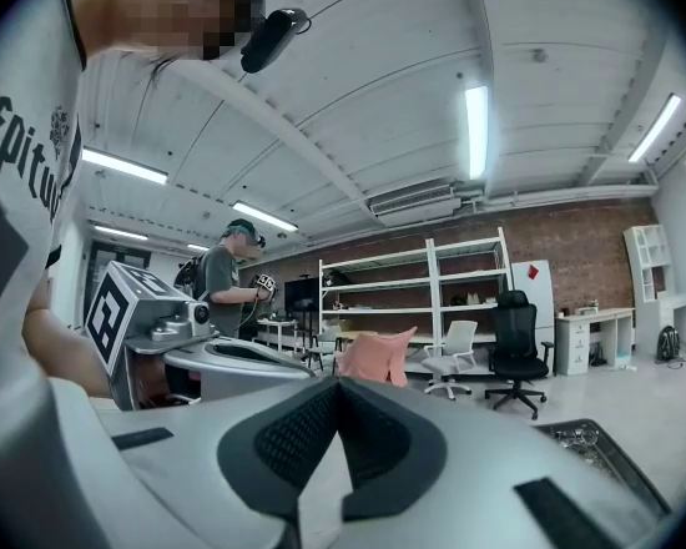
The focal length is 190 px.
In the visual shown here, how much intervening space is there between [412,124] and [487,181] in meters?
1.30

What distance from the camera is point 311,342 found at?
10.333 feet

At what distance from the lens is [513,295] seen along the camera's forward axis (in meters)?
1.50

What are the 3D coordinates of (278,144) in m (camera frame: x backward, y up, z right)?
(-1.598, 1.294, -0.629)

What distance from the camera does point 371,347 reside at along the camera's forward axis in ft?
4.28

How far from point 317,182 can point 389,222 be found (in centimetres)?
125.8

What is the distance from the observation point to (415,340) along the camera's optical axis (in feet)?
7.20

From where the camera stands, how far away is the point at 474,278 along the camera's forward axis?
2.08m

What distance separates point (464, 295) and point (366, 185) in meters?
1.93

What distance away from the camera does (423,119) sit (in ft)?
4.39

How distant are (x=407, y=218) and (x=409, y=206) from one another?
0.34 meters

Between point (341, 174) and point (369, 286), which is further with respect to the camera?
point (369, 286)

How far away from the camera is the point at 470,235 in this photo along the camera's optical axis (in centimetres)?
242.1

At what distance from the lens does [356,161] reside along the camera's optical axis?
1923 millimetres

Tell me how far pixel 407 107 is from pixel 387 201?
4.186ft

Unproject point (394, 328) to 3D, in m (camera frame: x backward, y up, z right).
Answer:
(-2.624, -0.787, 0.753)

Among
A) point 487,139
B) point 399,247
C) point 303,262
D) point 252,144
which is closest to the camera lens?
point 487,139

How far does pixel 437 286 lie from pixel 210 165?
3004 mm

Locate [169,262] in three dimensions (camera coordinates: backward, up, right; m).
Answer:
(-3.599, 0.312, -4.238)

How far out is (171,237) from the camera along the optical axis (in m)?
3.18

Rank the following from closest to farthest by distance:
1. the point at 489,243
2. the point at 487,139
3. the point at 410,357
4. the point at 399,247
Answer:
the point at 487,139 < the point at 489,243 < the point at 410,357 < the point at 399,247

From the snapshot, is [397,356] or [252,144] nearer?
[397,356]

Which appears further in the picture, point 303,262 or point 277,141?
point 303,262
